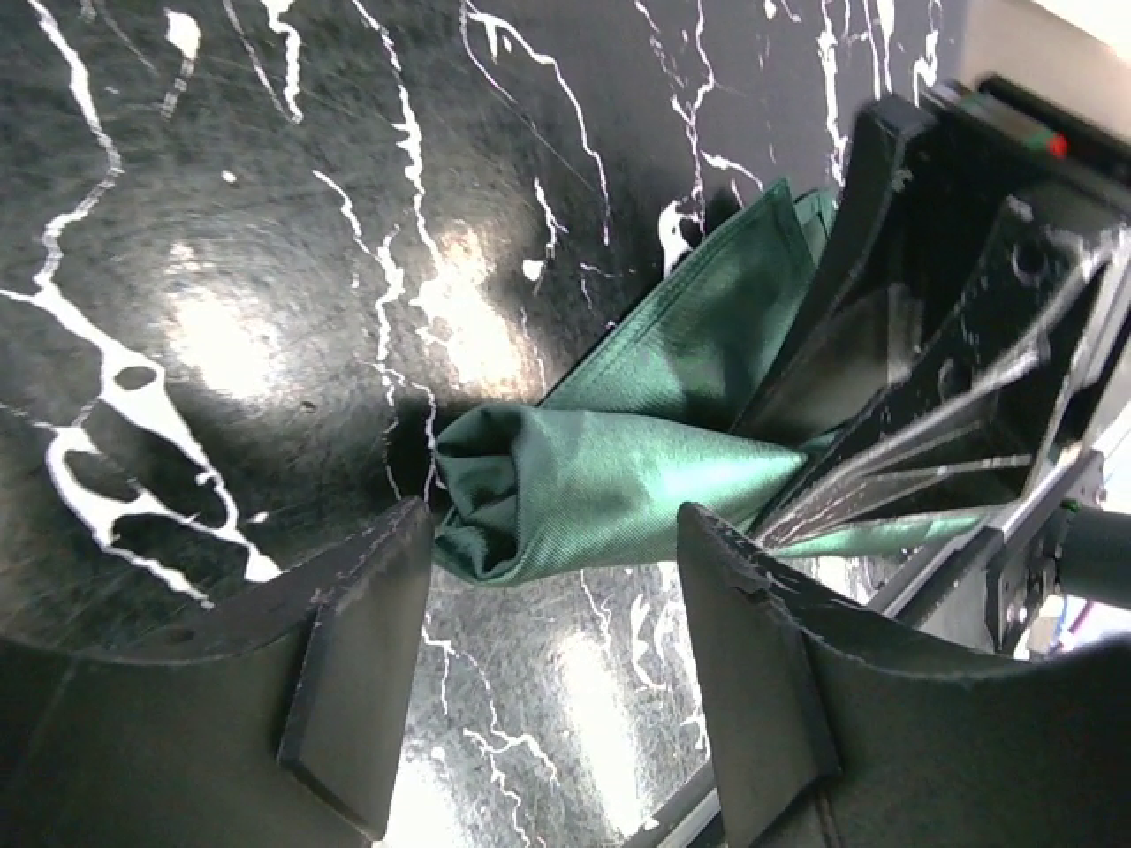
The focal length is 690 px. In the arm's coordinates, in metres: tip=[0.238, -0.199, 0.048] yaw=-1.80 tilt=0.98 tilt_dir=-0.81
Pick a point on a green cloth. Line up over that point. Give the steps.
Green cloth: pixel (575, 481)
Spot straight below the gripper: (518, 507)
Error right in the picture: about 0.015 m
Error up in the picture: about 0.006 m
Picture right, in the arm's axes = (cos(yaw), sin(yaw)) = (cos(-1.80), sin(-1.80)) = (-0.227, -0.974)
Picture up, in the arm's axes = (-sin(yaw), cos(yaw)) = (0.974, -0.227)
Move = error right * picture right + error up * picture up = 0.015 * (-0.227, -0.974) + 0.006 * (0.974, -0.227) = (0.002, -0.016) m
New position = tip + move = (0.238, -0.199) + (0.002, -0.016) = (0.240, -0.215) m
Length of the move = sqrt(0.002^2 + (-0.016)^2) = 0.016 m
Lined up to begin with (within 0.02 m)? 0.016 < 0.02, so yes
